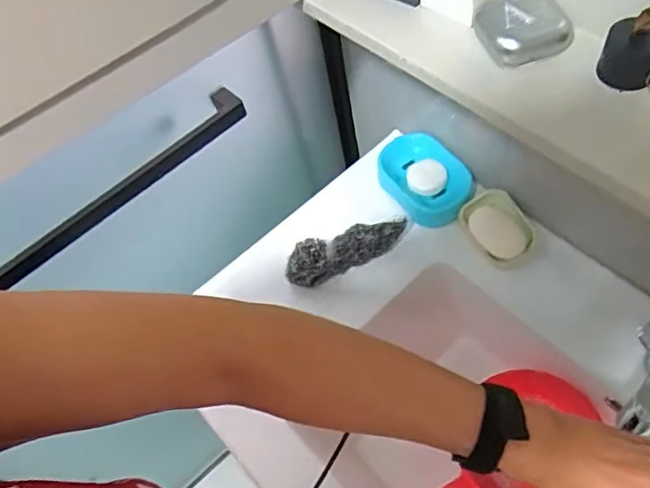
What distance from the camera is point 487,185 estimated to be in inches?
31.34

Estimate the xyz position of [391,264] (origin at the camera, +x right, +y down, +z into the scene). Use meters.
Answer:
(0.093, 0.028, 0.759)

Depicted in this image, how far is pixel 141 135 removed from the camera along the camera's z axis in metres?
0.771

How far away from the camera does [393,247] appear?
0.766 metres

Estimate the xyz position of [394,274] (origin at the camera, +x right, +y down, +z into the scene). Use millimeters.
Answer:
(97, 43, 749)

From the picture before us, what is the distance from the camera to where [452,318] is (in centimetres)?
74.3

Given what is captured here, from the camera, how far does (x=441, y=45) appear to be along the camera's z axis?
507 millimetres

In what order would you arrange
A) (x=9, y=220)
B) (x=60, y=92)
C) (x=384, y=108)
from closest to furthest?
(x=60, y=92)
(x=9, y=220)
(x=384, y=108)

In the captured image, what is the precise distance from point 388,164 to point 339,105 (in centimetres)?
14.8

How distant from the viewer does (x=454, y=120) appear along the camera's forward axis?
0.839 m

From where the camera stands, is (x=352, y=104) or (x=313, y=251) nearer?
(x=313, y=251)

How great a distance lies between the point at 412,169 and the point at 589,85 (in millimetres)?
370

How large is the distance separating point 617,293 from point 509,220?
163 millimetres

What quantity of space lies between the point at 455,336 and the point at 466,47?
0.397 m

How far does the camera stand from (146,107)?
733 mm

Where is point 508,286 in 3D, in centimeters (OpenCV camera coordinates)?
(24.4, 5.6, 71.6)

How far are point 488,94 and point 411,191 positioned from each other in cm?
31.6

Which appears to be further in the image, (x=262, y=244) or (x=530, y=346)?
(x=262, y=244)

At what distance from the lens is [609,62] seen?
437 mm

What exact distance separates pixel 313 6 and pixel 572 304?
47.8 centimetres

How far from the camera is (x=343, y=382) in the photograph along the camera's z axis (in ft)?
1.195

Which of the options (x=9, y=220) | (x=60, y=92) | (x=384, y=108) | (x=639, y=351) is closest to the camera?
(x=60, y=92)
